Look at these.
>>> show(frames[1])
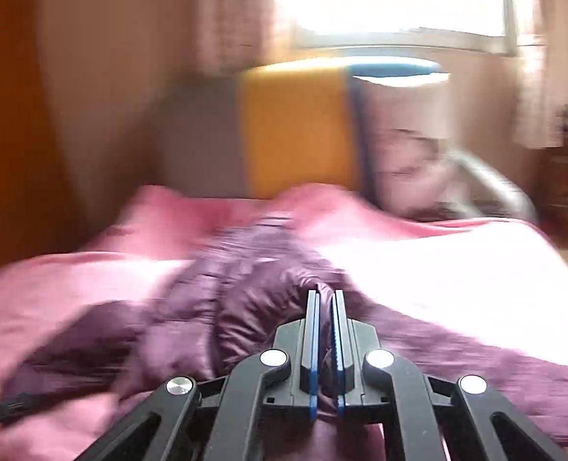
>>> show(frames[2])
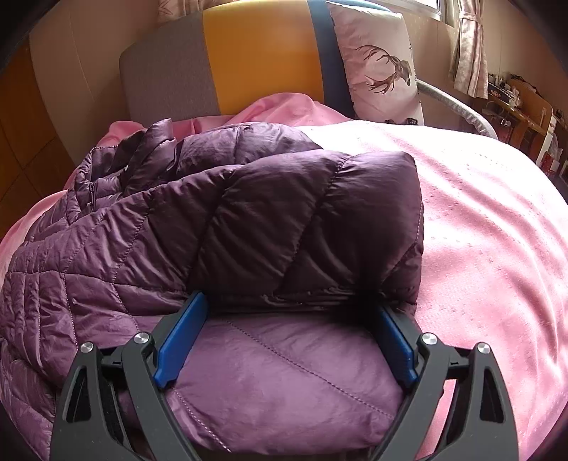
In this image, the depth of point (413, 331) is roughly 2.7 inches.
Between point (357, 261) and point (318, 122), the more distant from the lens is point (318, 122).
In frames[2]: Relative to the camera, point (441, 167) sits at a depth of 6.5 inches.
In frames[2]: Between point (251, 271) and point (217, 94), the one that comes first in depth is point (251, 271).
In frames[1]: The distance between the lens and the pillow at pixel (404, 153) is 36.1 inches.
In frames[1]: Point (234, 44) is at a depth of 41.9 inches.
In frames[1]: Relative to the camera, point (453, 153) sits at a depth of 37.2 inches.
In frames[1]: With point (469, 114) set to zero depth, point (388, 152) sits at -10.8 inches.
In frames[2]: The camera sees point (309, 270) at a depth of 3.6 inches.
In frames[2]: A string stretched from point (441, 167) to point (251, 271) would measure 7.9 inches.
